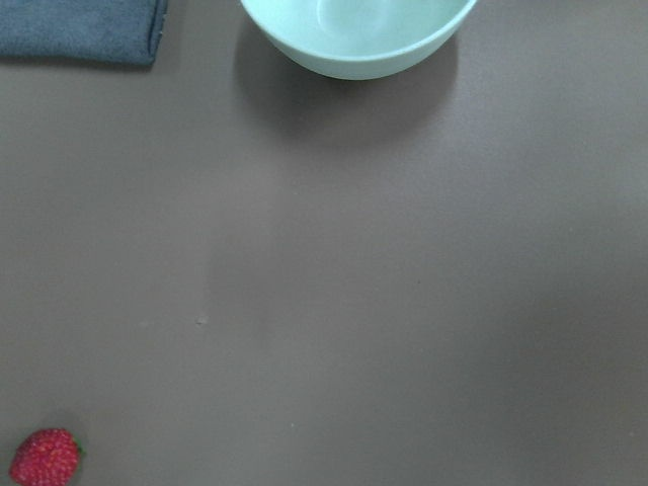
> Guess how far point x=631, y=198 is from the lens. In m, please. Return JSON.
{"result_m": 0.257}
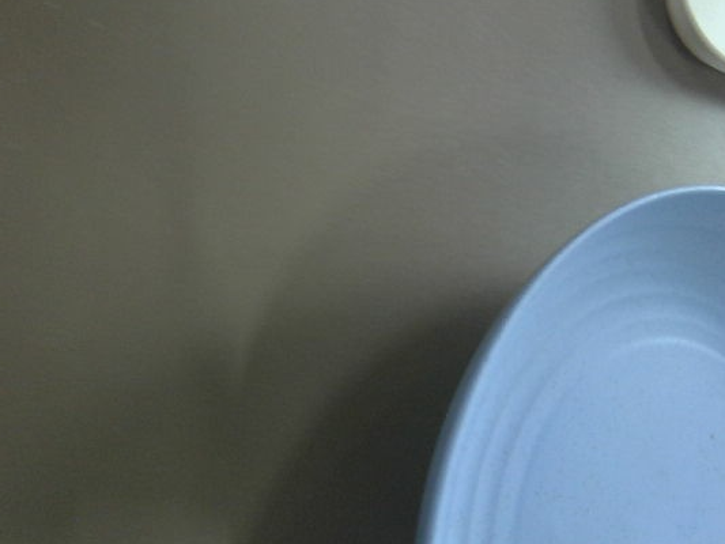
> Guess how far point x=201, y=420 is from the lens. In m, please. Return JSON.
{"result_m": 0.174}
